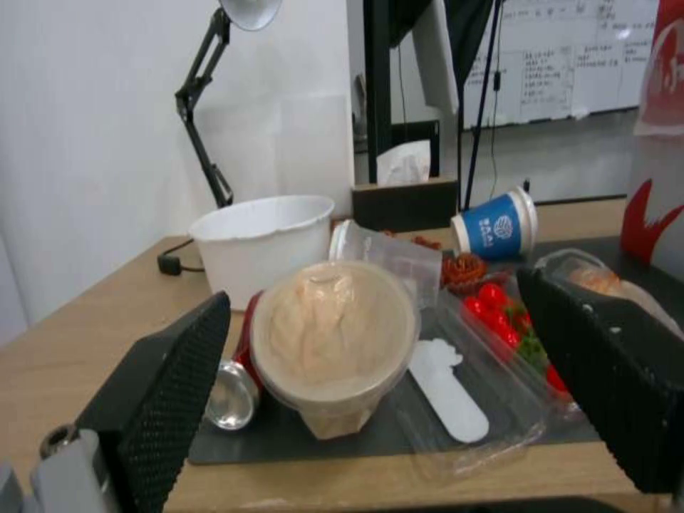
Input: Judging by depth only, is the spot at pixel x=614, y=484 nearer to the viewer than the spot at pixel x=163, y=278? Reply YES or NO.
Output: YES
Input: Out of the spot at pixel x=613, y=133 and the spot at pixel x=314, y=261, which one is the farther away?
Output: the spot at pixel x=613, y=133
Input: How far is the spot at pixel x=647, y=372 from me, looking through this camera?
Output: 6.9 cm
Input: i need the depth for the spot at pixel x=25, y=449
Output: 30.3 cm
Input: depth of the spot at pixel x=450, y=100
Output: 125.3 cm
